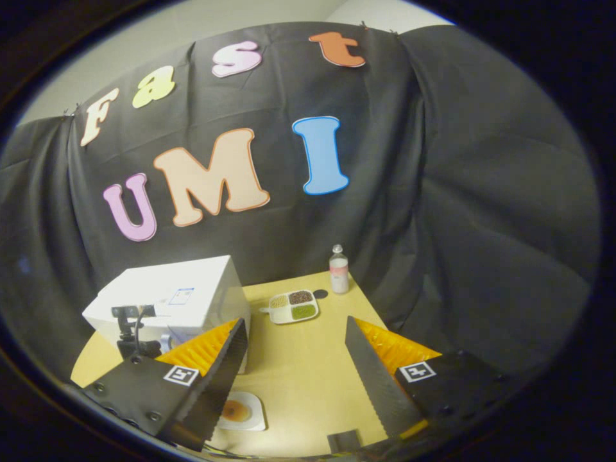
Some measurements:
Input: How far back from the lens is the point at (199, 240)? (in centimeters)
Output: 67 cm
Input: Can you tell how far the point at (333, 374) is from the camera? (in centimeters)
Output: 36 cm
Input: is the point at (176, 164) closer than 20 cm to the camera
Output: nope
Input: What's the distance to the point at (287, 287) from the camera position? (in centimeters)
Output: 73 cm
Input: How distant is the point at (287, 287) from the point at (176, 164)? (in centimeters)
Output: 64 cm
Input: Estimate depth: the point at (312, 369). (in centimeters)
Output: 38 cm
